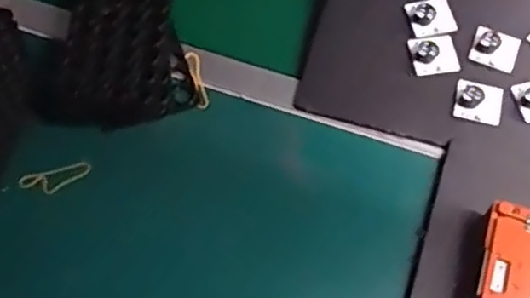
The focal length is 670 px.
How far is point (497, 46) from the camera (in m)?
0.74
